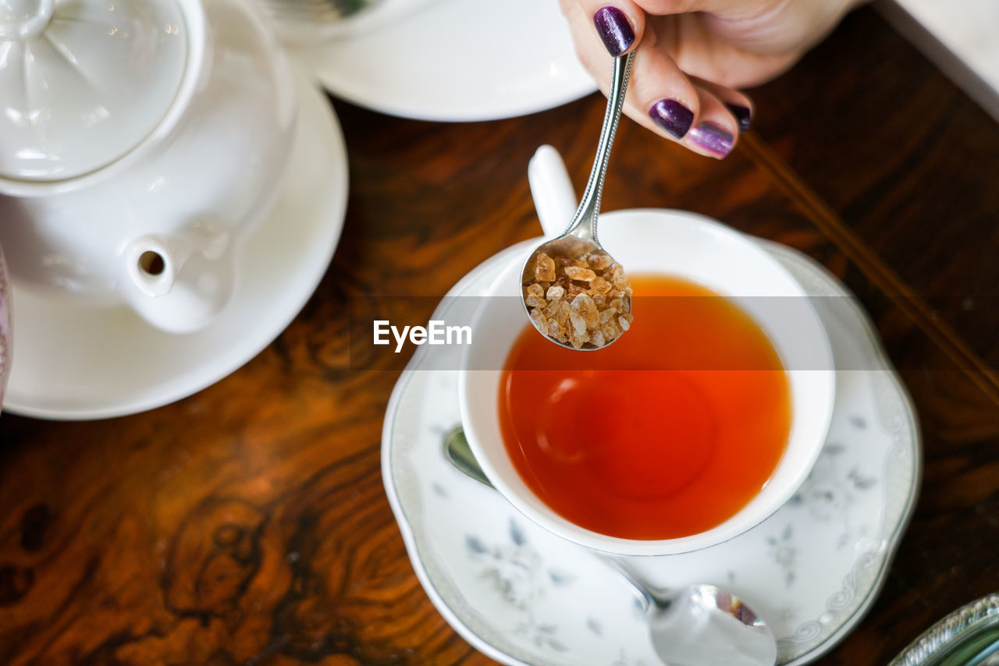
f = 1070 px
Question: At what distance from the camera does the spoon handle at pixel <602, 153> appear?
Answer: It's 10.7 in away.

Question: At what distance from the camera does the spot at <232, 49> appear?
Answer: It's 10.7 in away.

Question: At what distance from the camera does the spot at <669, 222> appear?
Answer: It's 11.0 in away.

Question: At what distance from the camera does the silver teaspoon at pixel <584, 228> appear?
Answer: It's 10.8 in away.

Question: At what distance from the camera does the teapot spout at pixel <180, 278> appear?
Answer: It's 10.3 in away.

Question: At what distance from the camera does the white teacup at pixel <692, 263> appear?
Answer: It's 11.4 in away.

